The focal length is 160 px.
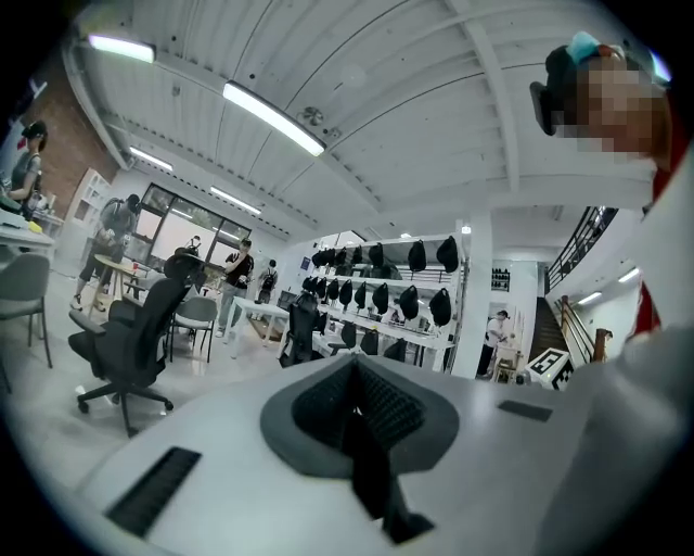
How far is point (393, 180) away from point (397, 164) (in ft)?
0.992

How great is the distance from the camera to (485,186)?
148.1cm

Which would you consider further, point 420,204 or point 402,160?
point 420,204

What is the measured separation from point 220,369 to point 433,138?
3.416m

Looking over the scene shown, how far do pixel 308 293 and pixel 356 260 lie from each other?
2.094 ft

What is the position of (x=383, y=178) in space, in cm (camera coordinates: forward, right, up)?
(208.8, 45.9, 136.8)

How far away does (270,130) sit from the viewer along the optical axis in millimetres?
1576

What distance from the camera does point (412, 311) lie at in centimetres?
118.2

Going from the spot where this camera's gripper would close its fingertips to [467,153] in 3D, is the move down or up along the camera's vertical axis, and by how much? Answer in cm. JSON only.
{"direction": "up", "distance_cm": 136.0}

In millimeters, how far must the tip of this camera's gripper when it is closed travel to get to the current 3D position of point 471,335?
1629

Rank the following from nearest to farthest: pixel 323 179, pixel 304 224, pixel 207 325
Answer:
pixel 207 325
pixel 323 179
pixel 304 224

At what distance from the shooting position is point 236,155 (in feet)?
6.724

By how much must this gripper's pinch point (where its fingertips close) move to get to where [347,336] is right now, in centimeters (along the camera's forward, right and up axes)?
(137.5, -3.8, -52.0)

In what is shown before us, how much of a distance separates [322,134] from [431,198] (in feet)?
5.362

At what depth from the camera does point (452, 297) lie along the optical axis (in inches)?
41.19

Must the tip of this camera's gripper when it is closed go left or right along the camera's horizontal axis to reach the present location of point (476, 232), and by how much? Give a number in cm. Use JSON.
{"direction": "right", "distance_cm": 132.5}

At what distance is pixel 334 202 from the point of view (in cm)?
296.0

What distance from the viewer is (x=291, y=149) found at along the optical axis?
1.874 m

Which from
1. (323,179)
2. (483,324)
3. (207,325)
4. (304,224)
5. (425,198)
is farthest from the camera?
(304,224)

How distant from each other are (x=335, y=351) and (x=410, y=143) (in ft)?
7.628

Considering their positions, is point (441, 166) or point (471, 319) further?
point (441, 166)

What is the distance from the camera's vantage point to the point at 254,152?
197.8cm

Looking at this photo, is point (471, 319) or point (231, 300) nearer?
point (471, 319)

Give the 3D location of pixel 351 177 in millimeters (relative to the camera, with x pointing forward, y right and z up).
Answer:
(2129, 16, 1398)

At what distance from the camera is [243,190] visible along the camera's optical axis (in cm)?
278.8

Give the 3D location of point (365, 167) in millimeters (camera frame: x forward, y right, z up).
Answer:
(1969, 205, 1455)

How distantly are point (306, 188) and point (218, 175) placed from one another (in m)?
1.871
